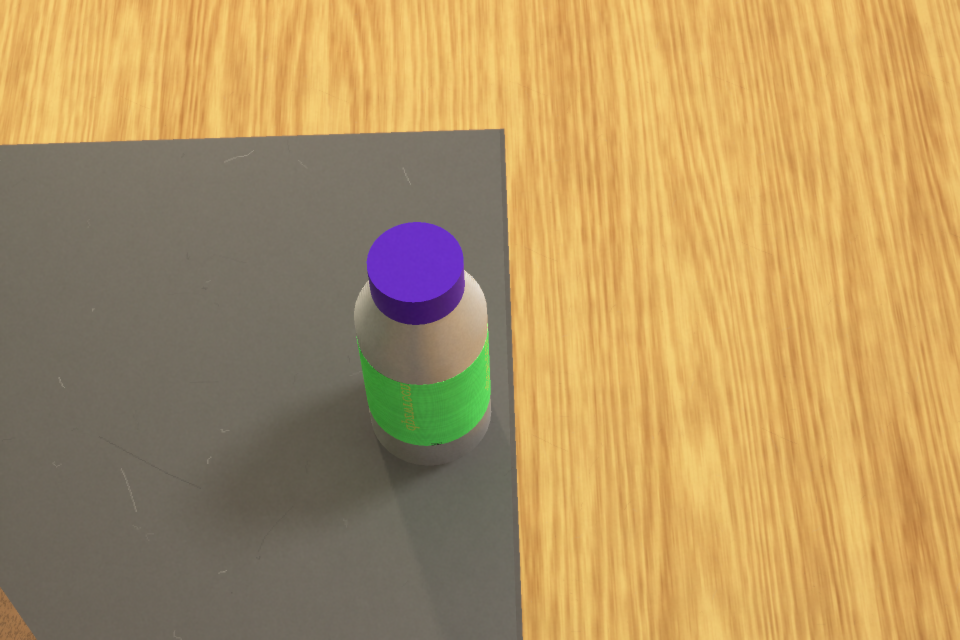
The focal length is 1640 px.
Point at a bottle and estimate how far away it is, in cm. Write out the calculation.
Position in the image: (423, 346)
Edge pixels: (358, 348), (488, 339)
Apparent size = sqrt((488 - 358)^2 + (348 - 339)^2) = 130 px
True size: about 4.2 cm
Distance from the camera = focal length * true size / apparent size = 1640 * 4.2 / 130 = 53.0 cm
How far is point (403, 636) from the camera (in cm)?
54.1
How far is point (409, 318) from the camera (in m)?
0.51
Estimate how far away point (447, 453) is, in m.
0.57
